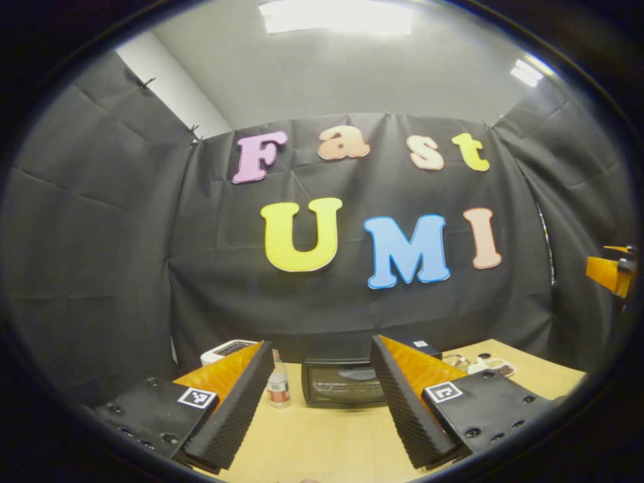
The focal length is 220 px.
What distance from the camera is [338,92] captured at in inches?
81.79

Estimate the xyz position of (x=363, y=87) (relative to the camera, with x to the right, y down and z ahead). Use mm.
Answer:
(524, -2125, 1935)

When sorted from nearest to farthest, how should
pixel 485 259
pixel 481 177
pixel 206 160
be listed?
pixel 485 259
pixel 481 177
pixel 206 160

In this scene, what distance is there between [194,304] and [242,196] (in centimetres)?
64.9

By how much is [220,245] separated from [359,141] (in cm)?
93.3

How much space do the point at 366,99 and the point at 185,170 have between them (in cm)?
230.8

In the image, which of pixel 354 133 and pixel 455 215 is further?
pixel 354 133

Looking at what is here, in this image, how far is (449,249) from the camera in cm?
82.4

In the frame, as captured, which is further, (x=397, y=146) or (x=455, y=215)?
(x=397, y=146)

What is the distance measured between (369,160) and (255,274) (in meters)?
0.817

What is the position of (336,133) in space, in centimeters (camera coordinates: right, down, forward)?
(8.7, -70.0, 107.9)

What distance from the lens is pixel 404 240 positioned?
853 millimetres

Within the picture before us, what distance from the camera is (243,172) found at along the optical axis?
3.489 feet

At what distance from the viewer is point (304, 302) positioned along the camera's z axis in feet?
2.729

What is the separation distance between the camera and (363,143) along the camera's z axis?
1024 millimetres

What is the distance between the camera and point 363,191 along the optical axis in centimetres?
93.6

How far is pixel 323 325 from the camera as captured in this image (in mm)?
799

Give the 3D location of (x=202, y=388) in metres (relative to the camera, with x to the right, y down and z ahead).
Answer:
(-0.058, 0.082, 0.069)

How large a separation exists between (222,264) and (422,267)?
2.815 ft

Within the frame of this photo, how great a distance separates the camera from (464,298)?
2.473 feet

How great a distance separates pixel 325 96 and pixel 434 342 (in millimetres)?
3004

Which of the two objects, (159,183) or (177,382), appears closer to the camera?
(177,382)

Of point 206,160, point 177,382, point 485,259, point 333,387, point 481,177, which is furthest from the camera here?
point 206,160
